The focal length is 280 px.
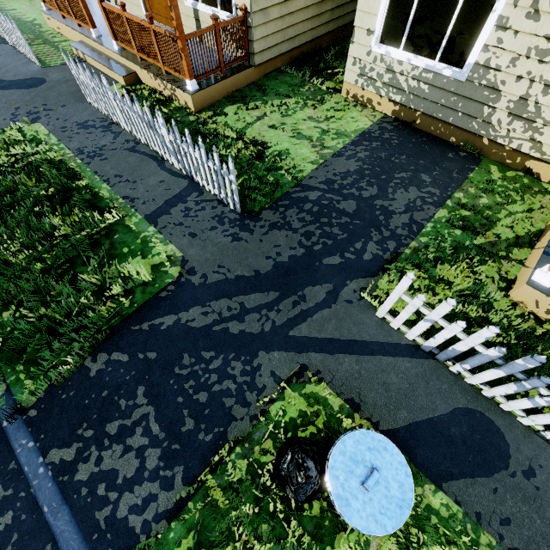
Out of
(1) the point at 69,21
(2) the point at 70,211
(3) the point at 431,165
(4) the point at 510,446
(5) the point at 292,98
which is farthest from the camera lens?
(1) the point at 69,21

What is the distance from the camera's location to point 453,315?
12.6ft

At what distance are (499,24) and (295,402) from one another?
6.38 metres

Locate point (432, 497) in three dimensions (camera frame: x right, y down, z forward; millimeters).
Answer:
(1608, 2266, 2805)

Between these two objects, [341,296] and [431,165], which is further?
[431,165]

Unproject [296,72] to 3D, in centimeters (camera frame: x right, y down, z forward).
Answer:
(60, -550, 748)

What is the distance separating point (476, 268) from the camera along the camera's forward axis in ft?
13.6

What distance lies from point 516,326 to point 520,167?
3.47 m

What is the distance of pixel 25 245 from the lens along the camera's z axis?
4.42 metres

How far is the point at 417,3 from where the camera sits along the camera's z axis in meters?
4.80

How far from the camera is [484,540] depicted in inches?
104

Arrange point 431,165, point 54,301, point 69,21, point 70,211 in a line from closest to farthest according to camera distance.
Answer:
1. point 54,301
2. point 70,211
3. point 431,165
4. point 69,21

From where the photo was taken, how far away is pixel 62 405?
11.1 feet

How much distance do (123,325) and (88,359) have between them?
576 mm

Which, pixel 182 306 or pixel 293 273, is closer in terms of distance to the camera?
pixel 182 306

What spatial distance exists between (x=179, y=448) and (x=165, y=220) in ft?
11.4

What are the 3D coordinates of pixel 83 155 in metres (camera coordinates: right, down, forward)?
(-4.03, -2.53, 5.80)

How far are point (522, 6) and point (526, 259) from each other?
370 cm

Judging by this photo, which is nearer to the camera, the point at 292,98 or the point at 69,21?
the point at 292,98

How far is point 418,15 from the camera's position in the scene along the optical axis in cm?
490

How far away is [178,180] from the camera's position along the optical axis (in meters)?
5.38

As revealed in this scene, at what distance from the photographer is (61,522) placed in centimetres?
284

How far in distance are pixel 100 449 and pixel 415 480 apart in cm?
345
